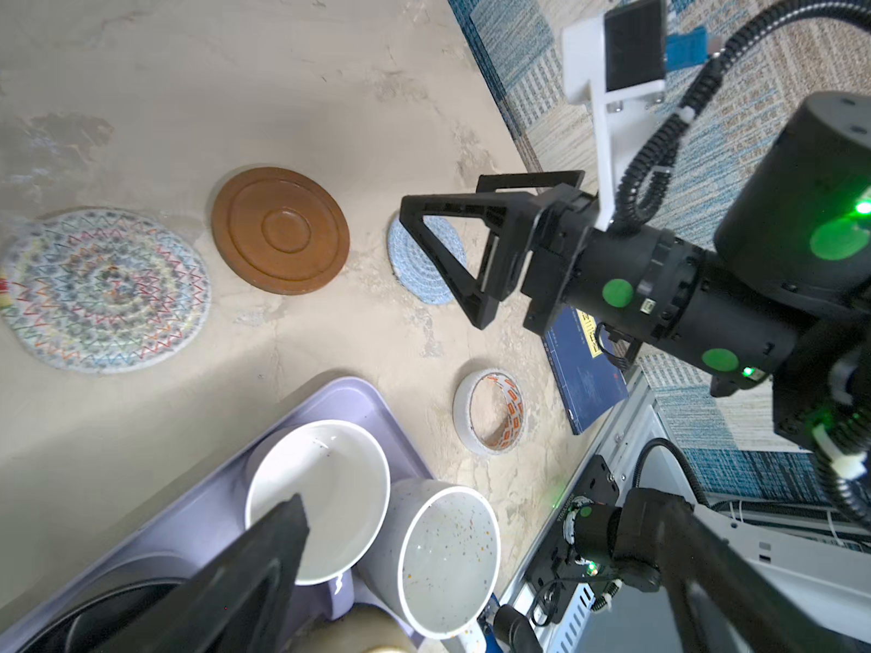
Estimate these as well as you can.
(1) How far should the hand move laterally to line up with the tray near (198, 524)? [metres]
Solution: Left 0.193 metres.
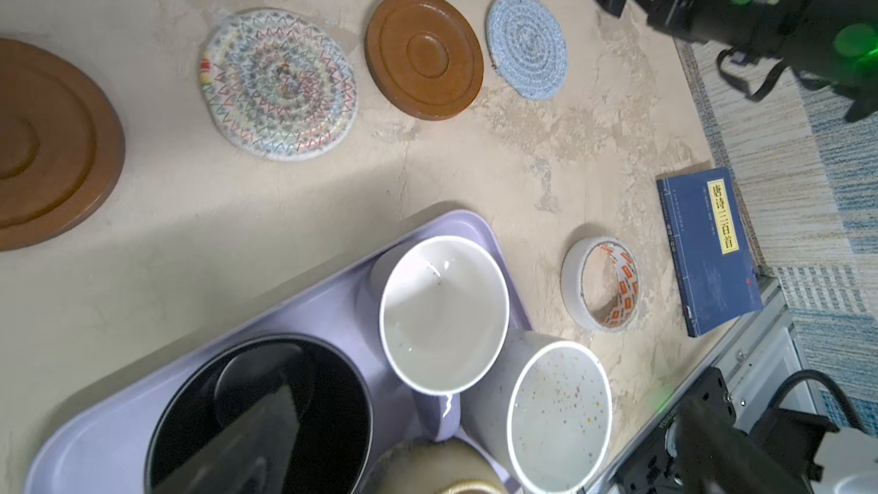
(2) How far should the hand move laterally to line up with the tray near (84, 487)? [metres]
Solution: Left 0.214 metres.
